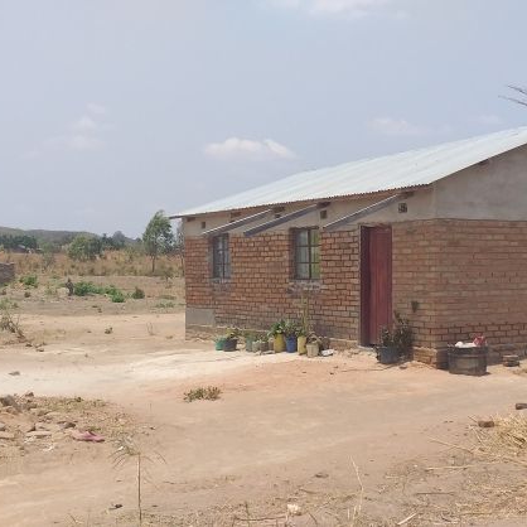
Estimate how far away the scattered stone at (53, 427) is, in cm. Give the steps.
Endpoints: (33, 426), (68, 427)
Real size ≈ 34.0 cm
Size in pixels = √((68 − 33)² + (427 − 426)²) = 35 px
Focal length ≈ 770 px
Distance = focal length × real size / size in pixels = 770 × 34.0 / 35 = 748.0 cm
